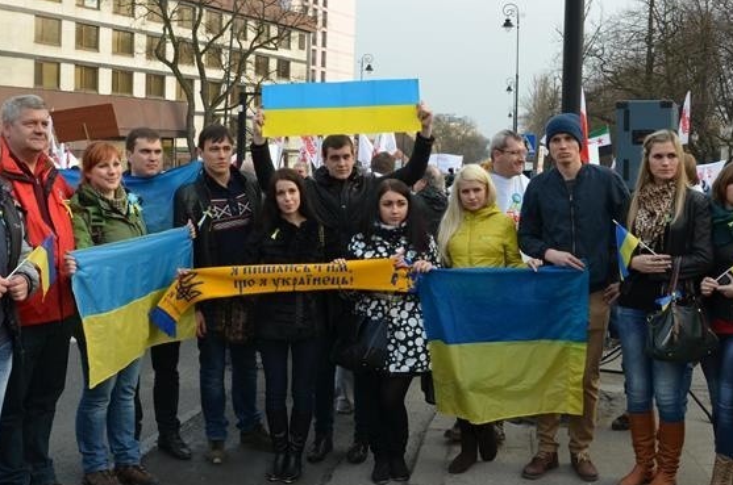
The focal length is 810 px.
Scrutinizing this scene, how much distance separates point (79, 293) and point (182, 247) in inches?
33.7

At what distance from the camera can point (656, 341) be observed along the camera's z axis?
451cm

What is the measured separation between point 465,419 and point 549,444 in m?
0.55

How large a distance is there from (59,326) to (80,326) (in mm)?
251

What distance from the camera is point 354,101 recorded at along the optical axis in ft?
19.2

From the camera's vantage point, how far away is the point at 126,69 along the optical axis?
6047 cm

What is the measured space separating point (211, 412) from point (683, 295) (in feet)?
9.93

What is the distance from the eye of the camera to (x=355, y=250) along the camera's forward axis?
4986 millimetres

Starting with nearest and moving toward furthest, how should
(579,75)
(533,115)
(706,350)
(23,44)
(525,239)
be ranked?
(706,350) → (525,239) → (579,75) → (23,44) → (533,115)

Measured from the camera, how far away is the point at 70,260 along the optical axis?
4.32 meters

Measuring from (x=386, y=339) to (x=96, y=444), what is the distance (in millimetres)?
1815

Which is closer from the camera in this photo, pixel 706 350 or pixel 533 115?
pixel 706 350

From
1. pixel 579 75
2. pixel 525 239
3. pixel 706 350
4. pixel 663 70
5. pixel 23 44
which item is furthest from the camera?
pixel 23 44

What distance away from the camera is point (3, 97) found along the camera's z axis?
4620 cm

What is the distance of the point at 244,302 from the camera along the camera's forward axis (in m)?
5.14

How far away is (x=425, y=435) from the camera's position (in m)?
5.95

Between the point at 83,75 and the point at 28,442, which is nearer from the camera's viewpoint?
the point at 28,442

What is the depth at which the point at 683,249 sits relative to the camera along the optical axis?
4544 mm

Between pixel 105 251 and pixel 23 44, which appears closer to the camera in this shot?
pixel 105 251

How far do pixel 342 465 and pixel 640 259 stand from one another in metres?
2.32

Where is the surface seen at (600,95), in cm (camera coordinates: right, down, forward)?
(1092, -688, 3798)

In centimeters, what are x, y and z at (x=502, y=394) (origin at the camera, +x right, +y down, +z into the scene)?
(85, 95, 515)

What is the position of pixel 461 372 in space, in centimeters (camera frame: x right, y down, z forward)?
(59, 81, 512)
